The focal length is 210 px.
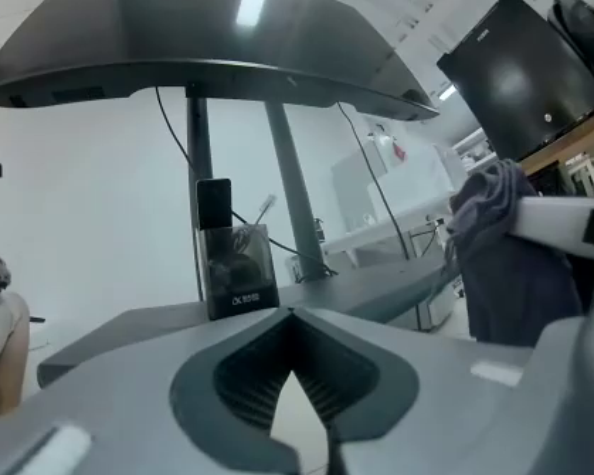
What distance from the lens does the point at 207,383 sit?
0.05 meters

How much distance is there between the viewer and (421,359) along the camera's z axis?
0.06 meters

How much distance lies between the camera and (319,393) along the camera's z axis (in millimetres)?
90

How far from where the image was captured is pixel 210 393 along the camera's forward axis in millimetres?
48

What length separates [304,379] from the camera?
10.1 centimetres

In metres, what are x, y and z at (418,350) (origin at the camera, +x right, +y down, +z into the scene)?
(0.042, 0.039, 0.068)

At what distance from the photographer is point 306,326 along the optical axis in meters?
0.09

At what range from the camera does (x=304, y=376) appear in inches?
3.97

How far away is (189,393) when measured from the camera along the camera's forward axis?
4.7cm

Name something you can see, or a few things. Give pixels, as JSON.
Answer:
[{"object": "higher dark shelf", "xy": [193, 34]}]
